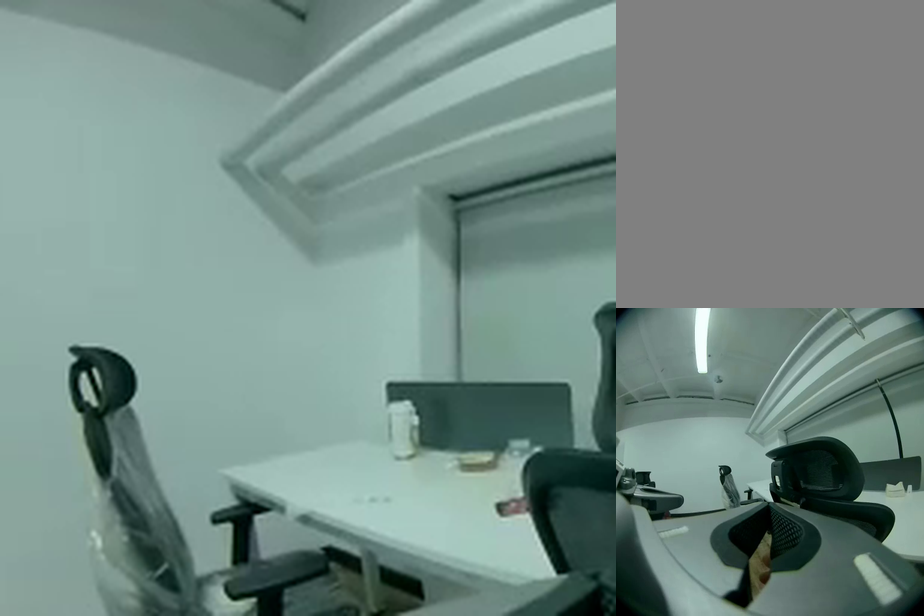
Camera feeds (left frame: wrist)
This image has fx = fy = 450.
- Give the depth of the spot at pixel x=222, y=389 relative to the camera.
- 217.9 cm
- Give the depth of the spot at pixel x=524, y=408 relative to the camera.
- 119.2 cm
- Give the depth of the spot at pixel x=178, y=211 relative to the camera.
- 219.9 cm
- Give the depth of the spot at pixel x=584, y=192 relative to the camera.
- 133.9 cm
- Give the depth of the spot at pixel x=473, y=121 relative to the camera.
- 155.3 cm
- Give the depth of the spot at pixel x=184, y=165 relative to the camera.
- 223.0 cm
